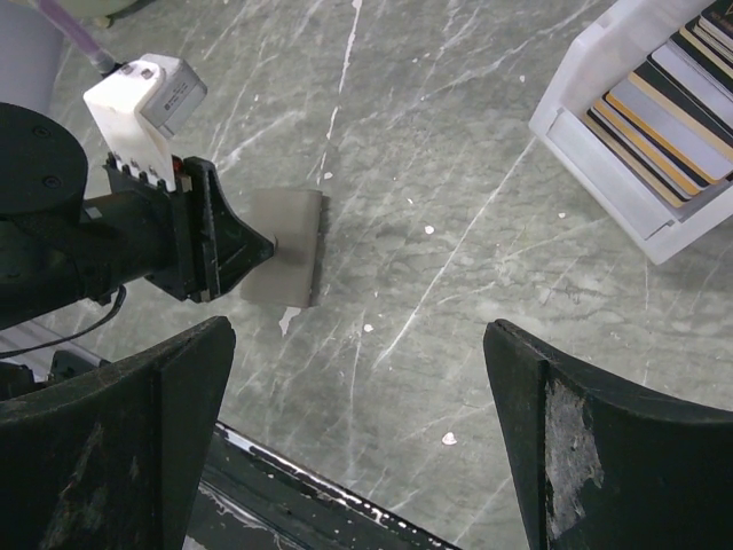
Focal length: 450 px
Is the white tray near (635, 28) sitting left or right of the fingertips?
Right, judging by the image.
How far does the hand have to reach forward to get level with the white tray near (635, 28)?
That'd be 7.1 inches.
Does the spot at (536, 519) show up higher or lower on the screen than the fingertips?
The spot at (536, 519) is lower in the photo.
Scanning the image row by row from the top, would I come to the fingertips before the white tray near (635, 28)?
No.
